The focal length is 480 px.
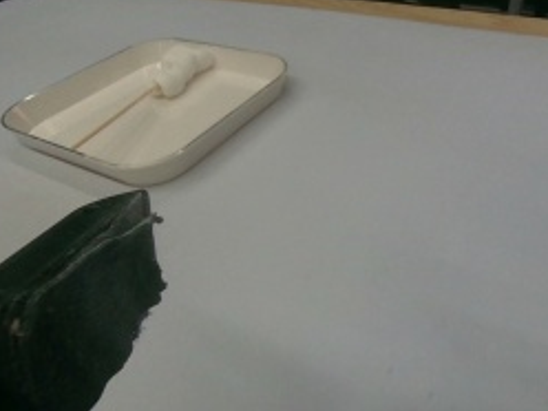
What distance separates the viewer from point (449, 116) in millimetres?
289

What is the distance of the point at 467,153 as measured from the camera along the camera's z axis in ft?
0.84

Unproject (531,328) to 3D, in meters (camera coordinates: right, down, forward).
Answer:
(0.097, 0.046, 0.172)

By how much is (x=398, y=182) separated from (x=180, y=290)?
0.12 meters

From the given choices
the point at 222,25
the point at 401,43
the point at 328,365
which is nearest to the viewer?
the point at 328,365

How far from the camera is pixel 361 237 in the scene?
22.2cm

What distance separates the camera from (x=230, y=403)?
17.3 cm

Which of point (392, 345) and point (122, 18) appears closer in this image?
point (392, 345)

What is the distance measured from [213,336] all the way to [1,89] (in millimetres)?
330

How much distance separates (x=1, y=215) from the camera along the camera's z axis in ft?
0.92

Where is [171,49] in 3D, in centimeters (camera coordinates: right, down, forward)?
(-8.1, -12.6, 39.4)

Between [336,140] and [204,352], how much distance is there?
15.0 cm

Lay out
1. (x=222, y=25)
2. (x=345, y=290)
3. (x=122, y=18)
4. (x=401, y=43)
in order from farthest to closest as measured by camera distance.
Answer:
(x=122, y=18) > (x=222, y=25) > (x=401, y=43) > (x=345, y=290)

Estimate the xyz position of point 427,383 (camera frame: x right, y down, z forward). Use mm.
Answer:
(54, 62, 164)

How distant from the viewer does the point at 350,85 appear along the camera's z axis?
340 millimetres

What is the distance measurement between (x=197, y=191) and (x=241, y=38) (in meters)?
0.22

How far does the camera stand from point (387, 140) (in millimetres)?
279

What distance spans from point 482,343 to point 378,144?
0.14 meters

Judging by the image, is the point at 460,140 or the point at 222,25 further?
the point at 222,25

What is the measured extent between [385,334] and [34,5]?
0.61 meters

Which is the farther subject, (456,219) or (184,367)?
(456,219)

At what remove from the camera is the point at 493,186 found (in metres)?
0.23

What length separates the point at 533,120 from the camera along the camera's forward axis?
0.27m
